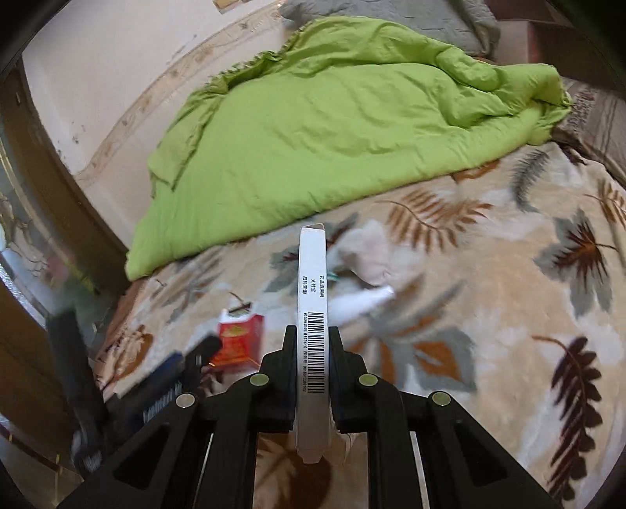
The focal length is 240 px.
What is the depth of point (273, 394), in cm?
7.3
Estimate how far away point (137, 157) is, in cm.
72.5
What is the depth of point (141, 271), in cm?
56.1
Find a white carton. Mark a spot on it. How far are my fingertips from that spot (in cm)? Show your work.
Where the fingertips would meet: pixel (310, 337), depth ≈ 12.9 cm
White carton: pixel (312, 313), depth ≈ 9.9 cm
Forward = object depth − fingertip depth = 9.9 − 12.9 = -3.0 cm
Right of the fingertips ≈ 0.0 cm
Down from the fingertips ≈ -1.9 cm
Total distance = √(forward² + right² + down²) = √((-3.0)² + 0.0² + (-1.9)²) = 3.6 cm
